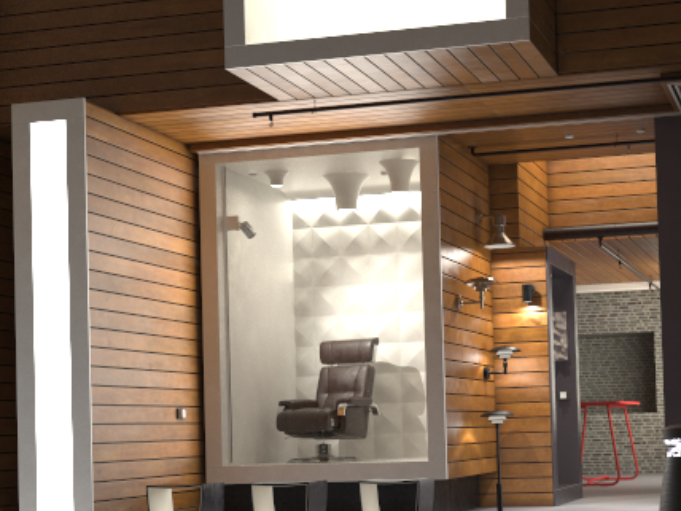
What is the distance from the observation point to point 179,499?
36.2 ft

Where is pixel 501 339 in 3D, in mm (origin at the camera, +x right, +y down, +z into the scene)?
(1438, 748, 12504)

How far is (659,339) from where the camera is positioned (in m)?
19.7

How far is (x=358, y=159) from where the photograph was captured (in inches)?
458

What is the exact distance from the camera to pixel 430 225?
1104cm

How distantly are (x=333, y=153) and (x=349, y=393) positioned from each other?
2229mm

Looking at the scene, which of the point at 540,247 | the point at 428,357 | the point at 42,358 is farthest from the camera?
the point at 540,247

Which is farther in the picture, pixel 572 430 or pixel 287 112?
pixel 572 430

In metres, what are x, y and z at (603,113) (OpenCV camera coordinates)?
(1.96, -1.06, 10.51)

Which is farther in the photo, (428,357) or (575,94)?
(428,357)

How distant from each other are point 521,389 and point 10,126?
4789 mm

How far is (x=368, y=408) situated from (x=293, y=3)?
3.76 m

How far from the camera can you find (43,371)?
1003 cm

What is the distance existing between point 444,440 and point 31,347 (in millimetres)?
3130

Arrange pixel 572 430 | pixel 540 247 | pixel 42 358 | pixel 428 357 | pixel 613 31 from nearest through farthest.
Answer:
pixel 613 31 < pixel 42 358 < pixel 428 357 < pixel 540 247 < pixel 572 430

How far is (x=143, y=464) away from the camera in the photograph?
10.5 m

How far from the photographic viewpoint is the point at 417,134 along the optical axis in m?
11.0

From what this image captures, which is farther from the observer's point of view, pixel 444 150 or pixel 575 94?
pixel 444 150

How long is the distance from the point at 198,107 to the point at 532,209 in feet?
13.0

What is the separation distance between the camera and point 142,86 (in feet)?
34.7

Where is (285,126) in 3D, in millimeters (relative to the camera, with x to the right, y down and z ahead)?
(-409, -978, 11027)

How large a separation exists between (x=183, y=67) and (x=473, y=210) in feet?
9.64

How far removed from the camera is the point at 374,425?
12.8m
